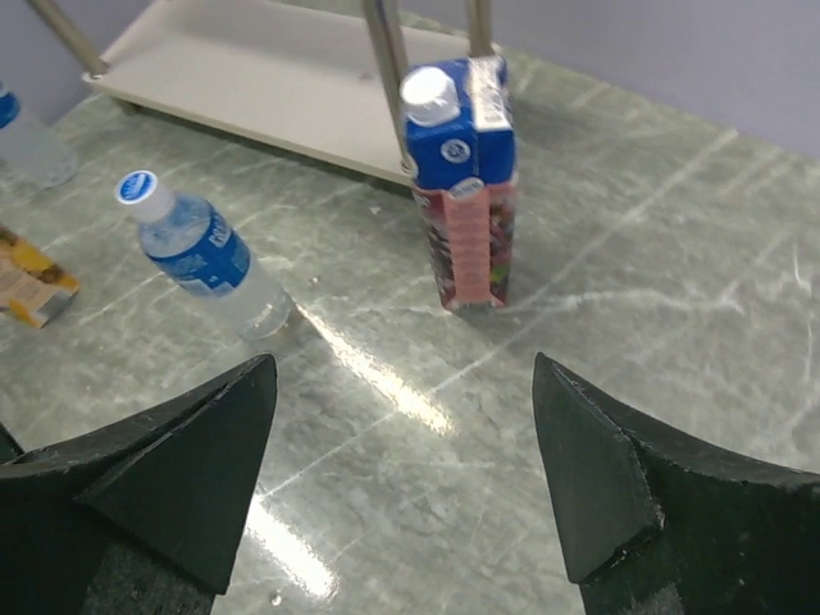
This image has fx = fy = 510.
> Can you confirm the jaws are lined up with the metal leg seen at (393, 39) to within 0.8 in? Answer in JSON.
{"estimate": false}
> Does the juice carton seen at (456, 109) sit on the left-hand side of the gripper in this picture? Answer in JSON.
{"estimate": false}
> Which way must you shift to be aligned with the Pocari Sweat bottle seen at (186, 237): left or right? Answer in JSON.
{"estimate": "left"}
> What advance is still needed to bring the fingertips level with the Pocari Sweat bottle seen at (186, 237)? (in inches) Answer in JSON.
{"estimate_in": 7.5}
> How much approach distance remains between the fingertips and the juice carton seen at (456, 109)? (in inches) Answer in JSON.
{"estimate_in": 7.8}
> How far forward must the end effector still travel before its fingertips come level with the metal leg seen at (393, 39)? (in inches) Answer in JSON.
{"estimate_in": 12.0}
